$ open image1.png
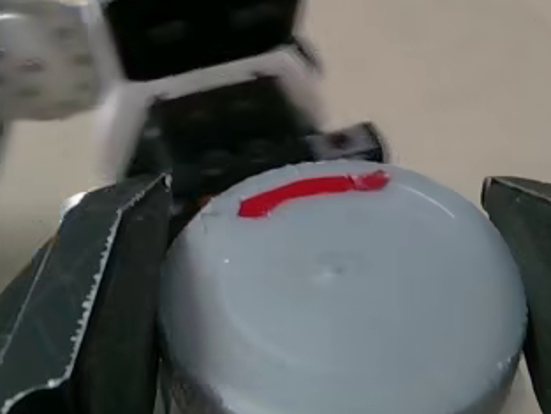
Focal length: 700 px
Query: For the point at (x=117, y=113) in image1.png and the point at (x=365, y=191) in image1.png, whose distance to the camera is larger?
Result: point at (x=117, y=113) in image1.png
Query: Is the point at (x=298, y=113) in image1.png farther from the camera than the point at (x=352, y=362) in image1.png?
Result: yes
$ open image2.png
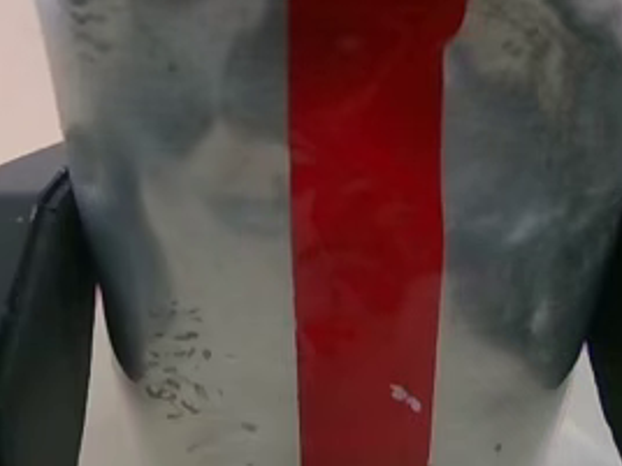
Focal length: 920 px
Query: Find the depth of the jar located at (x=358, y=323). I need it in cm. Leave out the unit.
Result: 7.4
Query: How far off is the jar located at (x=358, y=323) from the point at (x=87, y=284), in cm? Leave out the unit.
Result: 2.8
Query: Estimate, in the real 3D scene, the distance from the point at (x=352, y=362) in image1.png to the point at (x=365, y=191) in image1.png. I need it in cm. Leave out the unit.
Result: 3.0
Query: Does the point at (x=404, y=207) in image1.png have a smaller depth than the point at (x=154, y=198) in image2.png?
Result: no
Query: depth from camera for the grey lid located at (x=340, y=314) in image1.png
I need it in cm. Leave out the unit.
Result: 8.5
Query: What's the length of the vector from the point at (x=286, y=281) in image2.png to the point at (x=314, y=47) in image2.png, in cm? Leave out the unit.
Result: 2.0
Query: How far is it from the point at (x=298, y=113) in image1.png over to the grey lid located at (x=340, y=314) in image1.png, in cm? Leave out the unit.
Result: 8.5
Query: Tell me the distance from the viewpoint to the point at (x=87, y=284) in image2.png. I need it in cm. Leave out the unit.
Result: 8.7
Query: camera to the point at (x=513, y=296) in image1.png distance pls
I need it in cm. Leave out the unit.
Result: 8.7
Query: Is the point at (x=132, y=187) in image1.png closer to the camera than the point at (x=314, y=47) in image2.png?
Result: no
